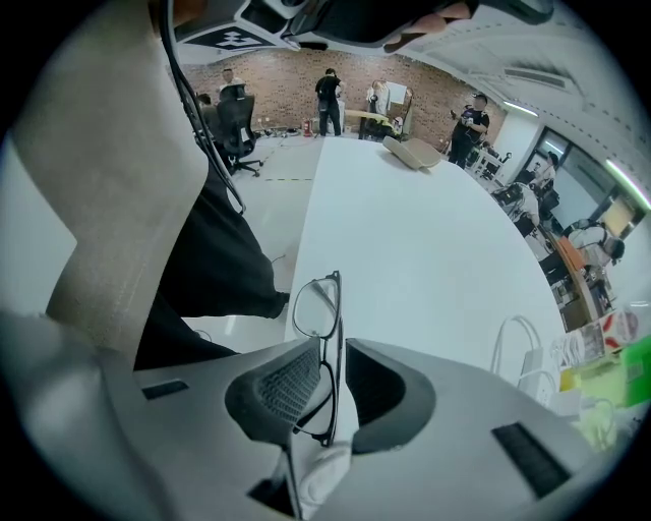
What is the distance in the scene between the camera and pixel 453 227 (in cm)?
22.9

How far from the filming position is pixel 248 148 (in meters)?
1.528

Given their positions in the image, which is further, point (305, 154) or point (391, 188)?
point (305, 154)

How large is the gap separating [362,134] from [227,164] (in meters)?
2.130

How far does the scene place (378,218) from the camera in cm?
22.3

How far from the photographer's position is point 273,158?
2194 millimetres

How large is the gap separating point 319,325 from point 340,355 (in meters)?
0.032

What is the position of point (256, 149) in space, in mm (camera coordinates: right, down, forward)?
(-1465, -2337, 2523)

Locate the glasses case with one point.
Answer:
(411,153)

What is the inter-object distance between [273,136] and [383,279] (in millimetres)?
4596

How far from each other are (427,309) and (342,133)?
179.89 inches

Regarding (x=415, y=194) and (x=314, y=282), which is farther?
(x=415, y=194)

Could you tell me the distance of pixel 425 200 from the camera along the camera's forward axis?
0.875 ft

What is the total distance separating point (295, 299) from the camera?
0.147 meters

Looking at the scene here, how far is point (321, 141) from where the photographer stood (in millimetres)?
2766

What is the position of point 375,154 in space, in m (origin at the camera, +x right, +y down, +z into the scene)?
(0.141, -0.334, 0.398)

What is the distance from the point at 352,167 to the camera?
325 mm

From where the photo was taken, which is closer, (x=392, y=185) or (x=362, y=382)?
(x=362, y=382)
